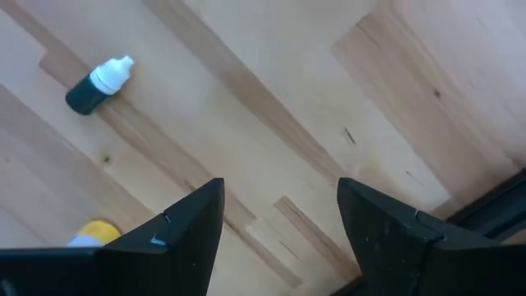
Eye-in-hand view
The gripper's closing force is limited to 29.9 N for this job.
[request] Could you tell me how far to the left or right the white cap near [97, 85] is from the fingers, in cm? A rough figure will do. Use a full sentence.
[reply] Relative to the jaws, the side-to-side position of the white cap near [97, 85] is 11 cm left.
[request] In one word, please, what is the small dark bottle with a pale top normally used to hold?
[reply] Liquid
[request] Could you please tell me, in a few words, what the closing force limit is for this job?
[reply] 29.9 N
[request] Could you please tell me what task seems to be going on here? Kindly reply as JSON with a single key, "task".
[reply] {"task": "possibly picking up small items from a wooden surface"}
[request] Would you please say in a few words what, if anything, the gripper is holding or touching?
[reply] Nothing that can be seen
